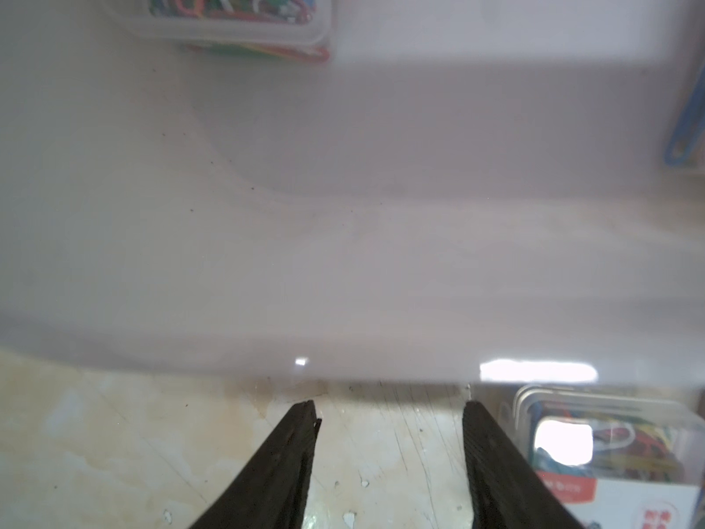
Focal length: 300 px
Q: Straight-line distance, the point at x=383, y=29 to the point at x=679, y=134 in cm?
A: 8.6
Q: What's the z-distance of the point at x=342, y=426 from the camera in cm?
A: 11.2
Q: Let me know whether the point at x=647, y=90 is farther from the camera than 4 cm. Reply YES or NO.
A: YES
Q: Does the camera see the point at x=679, y=134 at a greater distance than the point at x=329, y=406? Reply YES or NO.
A: NO
Q: How far is the point at x=312, y=38 from me, looking through this camera in cm?
A: 7.2
Q: How far from the camera would you say the point at x=383, y=29 is in cm?
A: 8.0
Q: how far between the point at x=647, y=90 and the point at x=329, y=406
[cm]
A: 13.5
